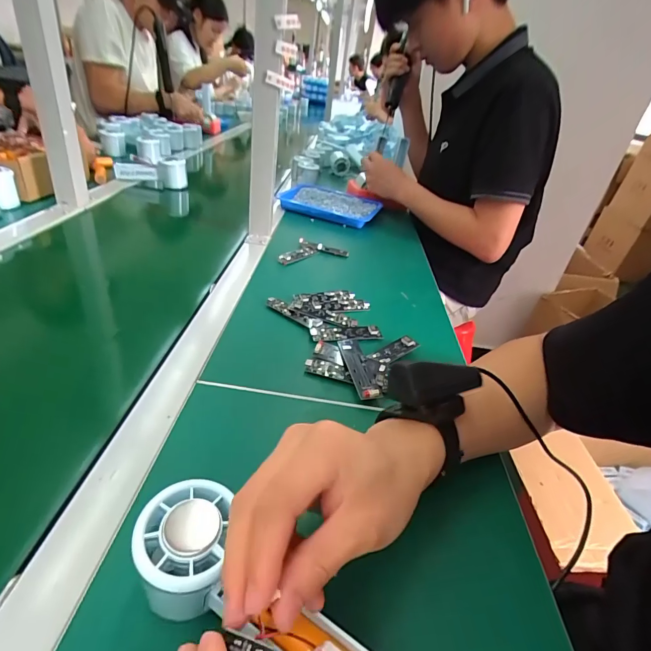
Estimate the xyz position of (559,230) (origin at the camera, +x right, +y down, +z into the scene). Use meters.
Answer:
(0.819, -0.332, 1.370)

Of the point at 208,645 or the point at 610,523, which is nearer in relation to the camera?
the point at 208,645

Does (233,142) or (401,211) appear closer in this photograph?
(401,211)

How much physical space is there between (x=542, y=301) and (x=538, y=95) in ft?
3.48

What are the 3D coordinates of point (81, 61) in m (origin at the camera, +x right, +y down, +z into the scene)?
(-0.794, -0.859, 1.271)

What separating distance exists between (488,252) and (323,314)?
0.46m

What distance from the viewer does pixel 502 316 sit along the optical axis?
152.2 centimetres

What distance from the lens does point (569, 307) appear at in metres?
1.57

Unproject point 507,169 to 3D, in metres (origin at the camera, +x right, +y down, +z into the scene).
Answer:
(0.323, -0.276, 0.692)

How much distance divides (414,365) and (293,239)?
0.55 metres

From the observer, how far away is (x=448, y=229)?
2.940ft

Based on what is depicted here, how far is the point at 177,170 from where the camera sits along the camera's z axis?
0.88 m

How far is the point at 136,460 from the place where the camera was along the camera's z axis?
0.31 metres

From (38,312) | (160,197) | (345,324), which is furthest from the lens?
(38,312)

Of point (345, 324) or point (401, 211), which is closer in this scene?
point (345, 324)

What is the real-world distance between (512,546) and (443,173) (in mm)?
738

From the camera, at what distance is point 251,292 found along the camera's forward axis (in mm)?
552

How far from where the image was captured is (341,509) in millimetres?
199

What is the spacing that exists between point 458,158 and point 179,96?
99.7 centimetres

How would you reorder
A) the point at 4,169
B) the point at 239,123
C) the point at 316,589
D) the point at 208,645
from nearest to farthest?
the point at 208,645
the point at 316,589
the point at 4,169
the point at 239,123

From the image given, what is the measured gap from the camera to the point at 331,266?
67.4 centimetres

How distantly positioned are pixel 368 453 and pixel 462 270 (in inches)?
29.80

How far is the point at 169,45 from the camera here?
163.8cm
